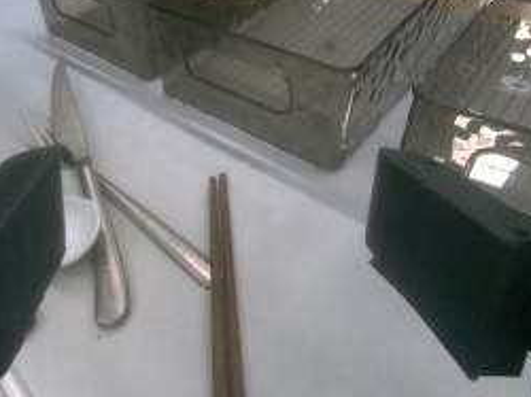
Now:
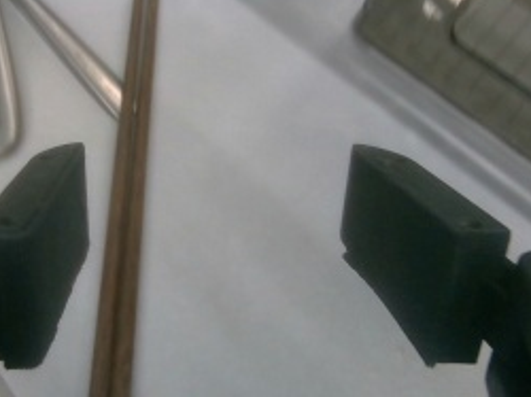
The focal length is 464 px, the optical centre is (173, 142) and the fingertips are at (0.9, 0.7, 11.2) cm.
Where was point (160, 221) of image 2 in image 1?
[260, 374]
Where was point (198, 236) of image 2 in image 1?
[297, 386]
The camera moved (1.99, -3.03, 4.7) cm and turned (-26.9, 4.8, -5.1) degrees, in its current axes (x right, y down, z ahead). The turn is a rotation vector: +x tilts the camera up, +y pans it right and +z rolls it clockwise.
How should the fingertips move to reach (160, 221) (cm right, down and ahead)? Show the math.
In image 1: (260, 374)
Lens distortion: small
Without the rotation = (260, 374) rotated by (26.9, -4.8, 5.1) degrees = (203, 143)
Disparity in y = 143 - 221 = -78 px
Pixels from centre = 143 - 142 = 1 px
Depth = (focal length * move down - pixels from centre * move ahead) / disparity = (464 * (-3.03) - 1 * 4.7) / (-78) = (-1405.92 - 4.7) / (-78) = -1410.62 / (-78) = 18.1 cm
Right of the camera = (x - centre x) * depth / focal length = (160 - 173) * 18.1 / 464 = -0.5 cm
Down from the camera = (y - centre y) * depth / focal length = (221 - 142) * 18.1 / 464 = 3.1 cm
From the fingertips = (right, down, depth) - fingertips = (-0.5, 3.1, 18.1) - (0.9, 0.7, 11.2) = (-1.4, 2.4, 6.9) cm
Between the fingers? no
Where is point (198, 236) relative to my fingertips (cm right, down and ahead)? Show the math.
In image 1: (297, 386)
Lens distortion: small
Without the rotation = (297, 386) rotated by (26.9, -4.8, 5.1) degrees = (234, 154)
Disparity in y = 154 - 236 = -82 px
Pixels from centre = 154 - 142 = 12 px
Depth = (focal length * move down - pixels from centre * move ahead) / disparity = (464 * (-3.03) - 12 * 4.7) / (-82) = (-1405.92 - 56.4) / (-82) = -1462.32 / (-82) = 17.8 cm
Right of the camera = (x - centre x) * depth / focal length = (198 - 173) * 17.8 / 464 = 1.0 cm
Down from the camera = (y - centre y) * depth / focal length = (236 - 142) * 17.8 / 464 = 3.6 cm
From the fingertips = (right, down, depth) - fingertips = (1.0, 3.6, 17.8) - (0.9, 0.7, 11.2) = (0.1, 2.9, 6.6) cm
Between the fingers? no
